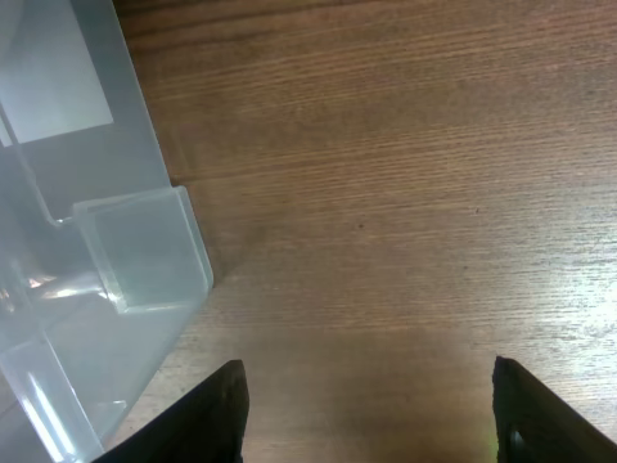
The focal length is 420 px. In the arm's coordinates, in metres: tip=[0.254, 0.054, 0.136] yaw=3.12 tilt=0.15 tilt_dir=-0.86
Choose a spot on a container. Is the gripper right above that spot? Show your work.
Container: at (40, 187)
Going straight down, the gripper lands at: (388, 209)
Error right in the picture ≈ -0.206 m
Error up in the picture ≈ 0.010 m
Picture right, in the arm's axes = (cos(yaw), sin(yaw)) = (cos(3.12), sin(3.12)) = (-1.000, 0.022)
Picture up, in the arm's axes = (-sin(yaw), cos(yaw)) = (-0.022, -1.000)
Move = error right × picture right + error up × picture up = -0.206 × (-1.000, 0.022) + 0.010 × (-0.022, -1.000) = (0.206, -0.015) m
Target = tip + move = (0.254, 0.054) + (0.206, -0.015) = (0.460, 0.039) m
Distance to move = √(0.206² + (-0.015)²) = 0.207 m
Lined up (within 0.02 m)? 0.207 ≥ 0.02, so no
